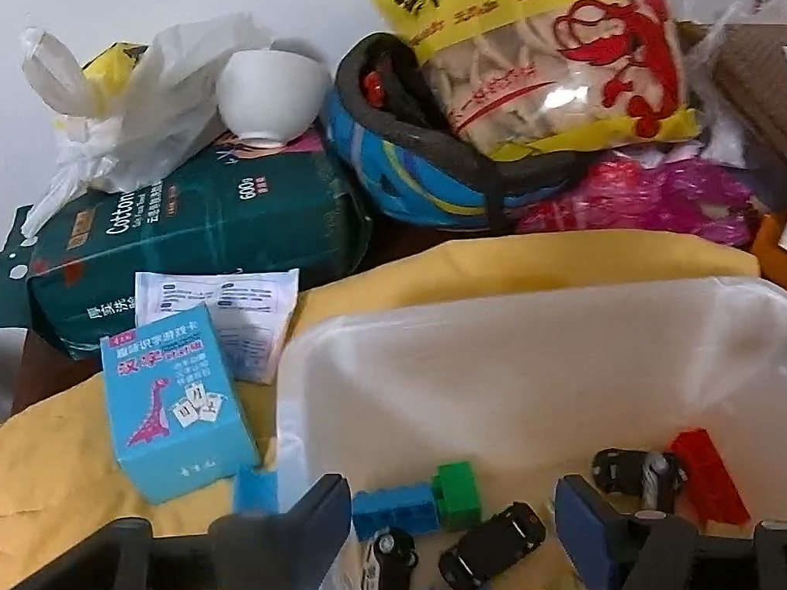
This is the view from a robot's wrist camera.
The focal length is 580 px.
Quick check: how far is the black toy car at (514, 532) from the yellow cloth at (49, 483) in cm? Answer: 28.2 centimetres
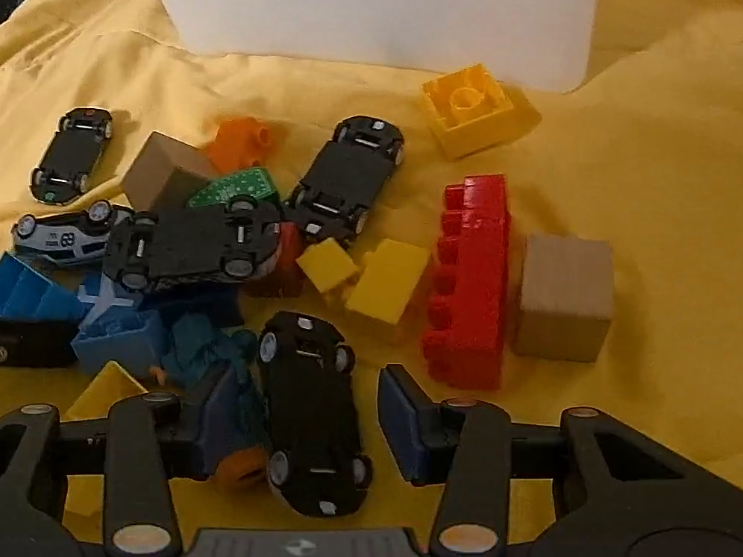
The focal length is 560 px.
Quick check: how far is the beige cube at (566, 296) from the car at (321, 470) in cm? Answer: 8.3 centimetres
